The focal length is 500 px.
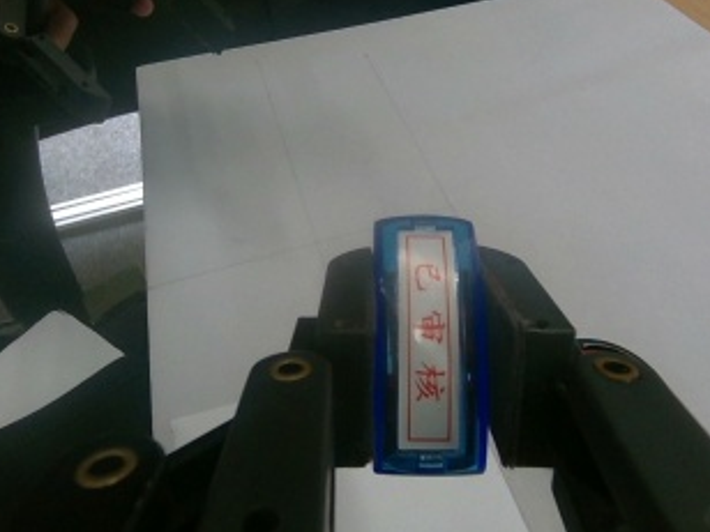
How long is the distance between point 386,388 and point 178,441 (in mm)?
206

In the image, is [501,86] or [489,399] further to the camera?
[501,86]

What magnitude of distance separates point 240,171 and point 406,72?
6.68 inches

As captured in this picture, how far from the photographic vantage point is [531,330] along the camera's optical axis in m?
0.071

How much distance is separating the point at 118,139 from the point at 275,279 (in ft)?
4.754

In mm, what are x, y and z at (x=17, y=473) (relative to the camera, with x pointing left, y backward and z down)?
(170, -260, 105)

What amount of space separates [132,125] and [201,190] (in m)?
1.392

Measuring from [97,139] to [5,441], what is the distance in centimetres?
147.8

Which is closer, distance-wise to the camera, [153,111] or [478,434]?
[478,434]

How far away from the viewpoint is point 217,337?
287mm

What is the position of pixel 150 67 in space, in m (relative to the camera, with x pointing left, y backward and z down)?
(0.185, -0.461, -0.180)

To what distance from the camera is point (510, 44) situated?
437 mm

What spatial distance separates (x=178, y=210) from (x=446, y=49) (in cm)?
27.0

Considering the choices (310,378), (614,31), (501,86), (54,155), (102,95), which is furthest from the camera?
(54,155)

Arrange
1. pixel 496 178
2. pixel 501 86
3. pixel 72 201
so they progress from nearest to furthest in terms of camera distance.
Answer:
pixel 496 178
pixel 501 86
pixel 72 201

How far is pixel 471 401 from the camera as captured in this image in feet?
0.265

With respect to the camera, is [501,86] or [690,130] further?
[501,86]

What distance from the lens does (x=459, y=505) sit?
0.731 ft

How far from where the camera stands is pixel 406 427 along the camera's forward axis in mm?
80

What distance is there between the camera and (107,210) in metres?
1.358

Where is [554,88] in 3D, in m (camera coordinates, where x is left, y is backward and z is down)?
(-0.162, -0.397, -0.144)

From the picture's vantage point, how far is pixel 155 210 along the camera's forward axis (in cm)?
35.3

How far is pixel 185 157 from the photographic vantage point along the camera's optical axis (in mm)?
382
